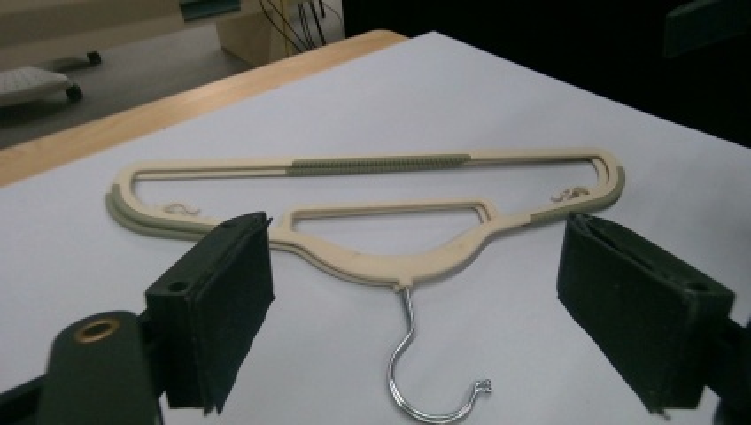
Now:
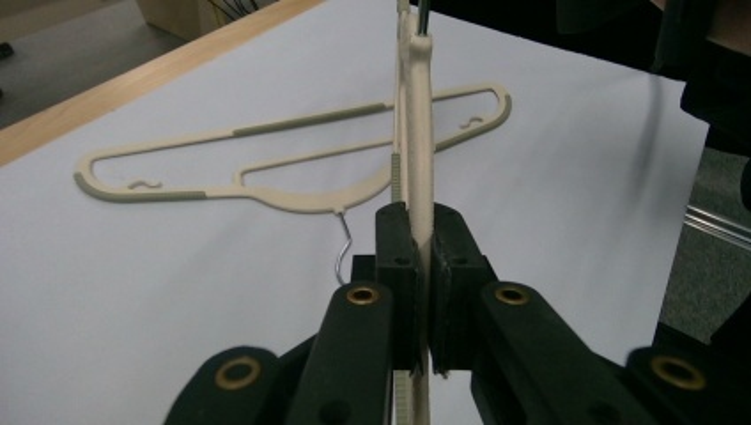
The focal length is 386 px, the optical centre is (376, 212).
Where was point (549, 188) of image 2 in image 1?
hidden
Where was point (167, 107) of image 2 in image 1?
[223, 130]
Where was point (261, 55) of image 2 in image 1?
[331, 87]
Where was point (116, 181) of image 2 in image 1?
[150, 207]
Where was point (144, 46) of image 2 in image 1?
[214, 68]
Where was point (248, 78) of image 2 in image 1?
[315, 110]
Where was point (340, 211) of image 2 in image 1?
[407, 285]
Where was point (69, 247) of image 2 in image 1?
[79, 281]
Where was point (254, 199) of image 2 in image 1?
[301, 250]
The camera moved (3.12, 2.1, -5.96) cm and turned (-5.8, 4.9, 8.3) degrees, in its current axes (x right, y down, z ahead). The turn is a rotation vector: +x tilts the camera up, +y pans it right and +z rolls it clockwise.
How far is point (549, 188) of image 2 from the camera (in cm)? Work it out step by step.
Match in image 1: hidden, so can't triangulate
Estimated depth ≈ 32.1 cm
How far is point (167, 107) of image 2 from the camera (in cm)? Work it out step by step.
Match in image 1: (223, 130)
Lens distortion: small
With the camera's turn undone = (223, 130) rotated by (5.8, -4.9, -8.3) degrees = (165, 111)
Shift in y = 111 - 107 = 4 px, too small to triangulate
Estimated depth ≈ 39.0 cm
